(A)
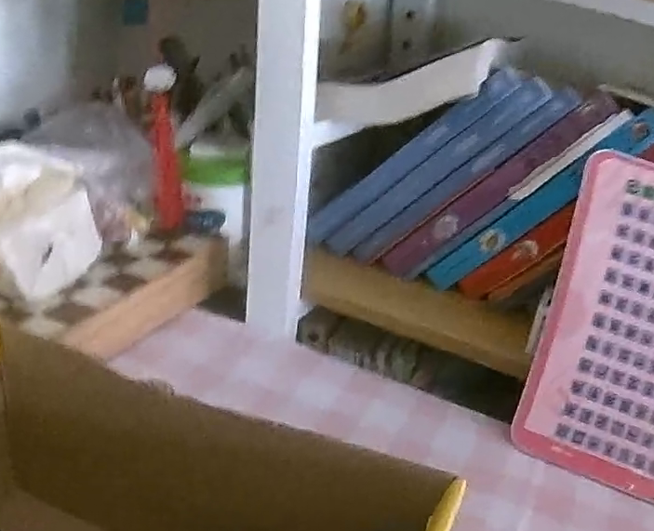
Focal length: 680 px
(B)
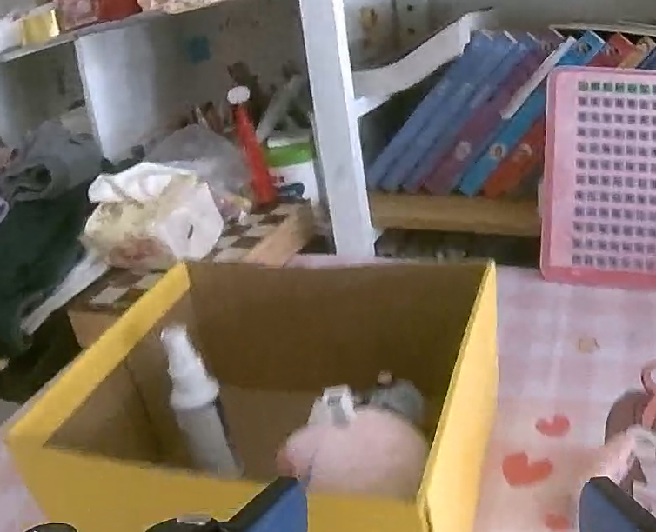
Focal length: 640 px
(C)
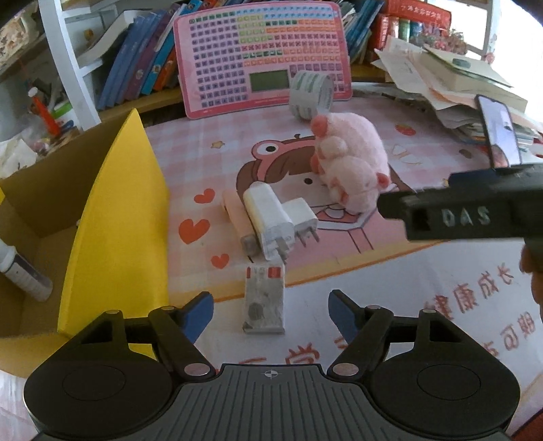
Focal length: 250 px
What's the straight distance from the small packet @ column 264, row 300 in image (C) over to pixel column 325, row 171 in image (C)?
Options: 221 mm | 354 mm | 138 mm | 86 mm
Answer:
138 mm
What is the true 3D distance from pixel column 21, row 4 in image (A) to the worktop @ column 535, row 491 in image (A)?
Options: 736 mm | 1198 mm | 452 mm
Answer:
736 mm
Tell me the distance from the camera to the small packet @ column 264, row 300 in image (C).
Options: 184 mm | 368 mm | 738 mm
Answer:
184 mm
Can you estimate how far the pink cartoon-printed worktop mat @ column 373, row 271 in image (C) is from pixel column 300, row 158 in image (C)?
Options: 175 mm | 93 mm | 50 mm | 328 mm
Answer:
175 mm
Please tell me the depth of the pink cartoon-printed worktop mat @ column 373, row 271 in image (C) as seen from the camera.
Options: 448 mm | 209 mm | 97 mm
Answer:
209 mm
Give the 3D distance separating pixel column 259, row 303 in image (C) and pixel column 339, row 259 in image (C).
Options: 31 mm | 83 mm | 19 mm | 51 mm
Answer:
83 mm
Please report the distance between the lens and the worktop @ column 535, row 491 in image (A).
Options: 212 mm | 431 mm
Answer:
431 mm
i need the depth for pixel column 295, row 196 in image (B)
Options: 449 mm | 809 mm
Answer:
809 mm
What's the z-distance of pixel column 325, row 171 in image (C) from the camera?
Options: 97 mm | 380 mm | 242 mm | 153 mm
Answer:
242 mm
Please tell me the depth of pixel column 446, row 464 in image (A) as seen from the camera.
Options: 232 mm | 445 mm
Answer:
445 mm
